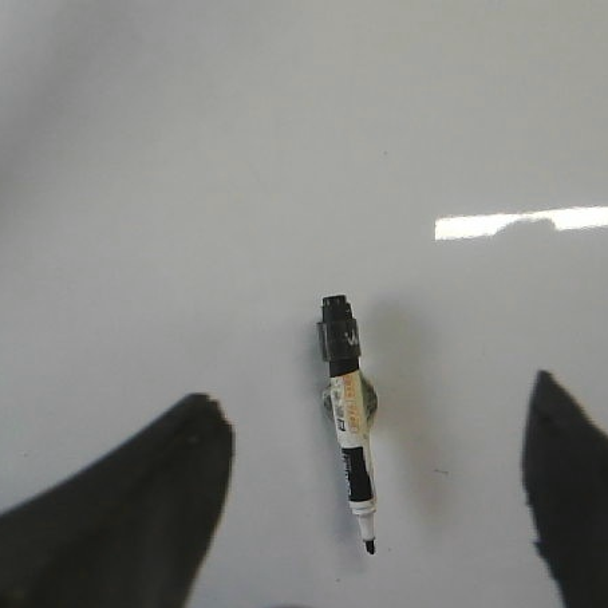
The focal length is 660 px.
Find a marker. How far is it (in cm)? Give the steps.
Location: (338, 327)
Edges: (332, 296), (372, 554)
Size in pixels = √((372 - 332)² + (554 - 296)²) = 261 px
Actual size ≈ 14.6 cm
Distance = focal length · actual size / size in pixels = 660 · 14.6 / 261 = 36.9 cm
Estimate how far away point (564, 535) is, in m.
0.10
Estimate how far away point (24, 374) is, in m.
0.38
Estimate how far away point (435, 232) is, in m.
0.37
